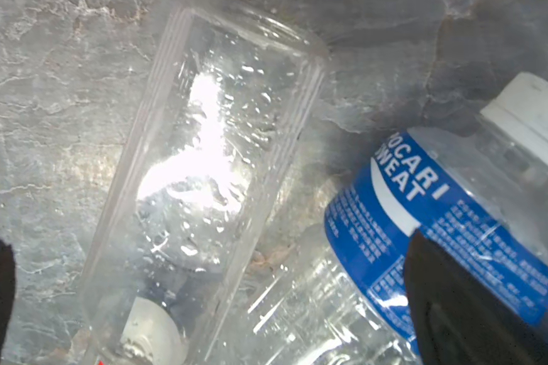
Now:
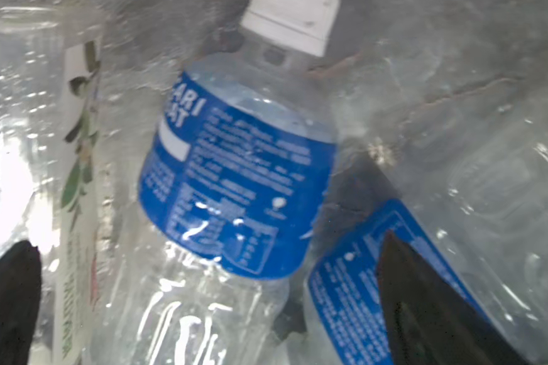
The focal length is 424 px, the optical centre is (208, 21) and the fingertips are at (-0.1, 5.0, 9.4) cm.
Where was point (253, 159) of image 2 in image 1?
[486, 266]
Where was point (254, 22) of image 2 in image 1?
[507, 122]
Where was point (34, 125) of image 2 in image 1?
[252, 136]
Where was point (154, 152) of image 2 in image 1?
[363, 204]
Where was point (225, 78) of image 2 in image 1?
[467, 168]
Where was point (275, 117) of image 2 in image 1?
[518, 233]
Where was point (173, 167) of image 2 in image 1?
[391, 234]
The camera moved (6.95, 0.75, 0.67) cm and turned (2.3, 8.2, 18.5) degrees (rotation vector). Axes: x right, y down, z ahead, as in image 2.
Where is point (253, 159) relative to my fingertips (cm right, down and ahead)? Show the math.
In image 1: (486, 266)
Lens distortion: small
Without the rotation = (486, 266) rotated by (-2.3, -8.2, -18.5) degrees = (470, 180)
Parallax in x = 470 − 253 = 217 px
Pixels from centre = 470 − 208 = 262 px
Depth = (focal length × move right − pixels from centre × move ahead) / parallax = (424 × 6.95 − 262 × 0.67) / 217 = (2946.8 − 175.54) / 217 = 2771.26 / 217 = 12.8 cm
Right of the camera ≈ 1.4 cm
Down from the camera ≈ 3.9 cm
From the fingertips = (right, down, depth) − fingertips = (1.4, 3.9, 12.8) − (-0.1, 5.0, 9.4) = (1.5, -1.1, 3.4) cm
Would closing now pinch that exact spot? no
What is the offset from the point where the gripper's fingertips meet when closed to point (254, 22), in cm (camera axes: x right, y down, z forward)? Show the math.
In image 1: (507, 122)
Lens distortion: small
Without the rotation = (507, 122) rotated by (-2.3, -8.2, -18.5) degrees = (443, 47)
Parallax in x = 443 − 254 = 189 px
Pixels from centre = 443 − 208 = 235 px
Depth = (focal length × move right − pixels from centre × move ahead) / parallax = (424 × 6.95 − 235 × 0.67) / 189 = (2946.8 − 157.45) / 189 = 2789.35 / 189 = 14.8 cm
Right of the camera = (x − centre x) × depth / focal length = (254 − 208) × 14.8 / 424 = 1.6 cm
Down from the camera = (y − centre y) × depth / focal length = (22 − 21) × 14.8 / 424 = 0.0 cm
From the fingertips = (right, down, depth) − fingertips = (1.6, 0.0, 14.8) − (-0.1, 5.0, 9.4) = (1.7, -5.0, 5.4) cm
Would closing now pinch that exact spot? no
